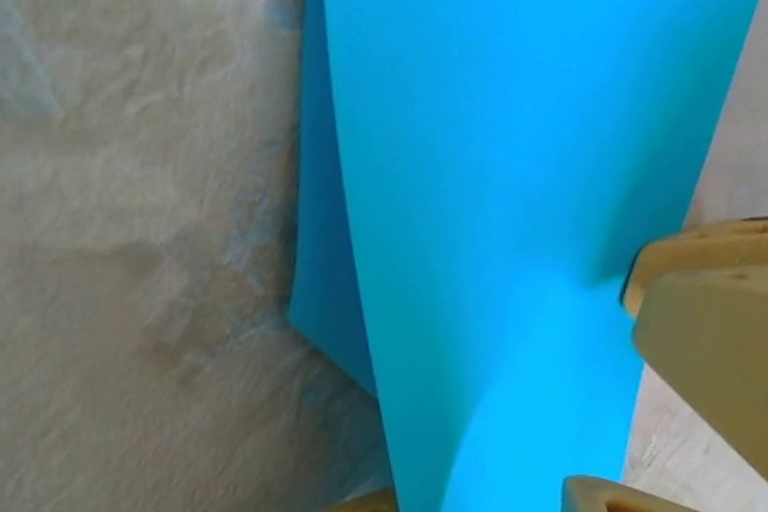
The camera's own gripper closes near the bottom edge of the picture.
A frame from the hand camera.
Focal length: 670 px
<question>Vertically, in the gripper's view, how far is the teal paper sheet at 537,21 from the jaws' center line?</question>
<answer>Up 6.2 cm.</answer>
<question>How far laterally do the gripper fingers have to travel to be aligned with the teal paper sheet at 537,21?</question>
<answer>Right 0.6 cm.</answer>
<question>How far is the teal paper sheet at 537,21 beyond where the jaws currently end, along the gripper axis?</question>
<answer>2.8 cm.</answer>
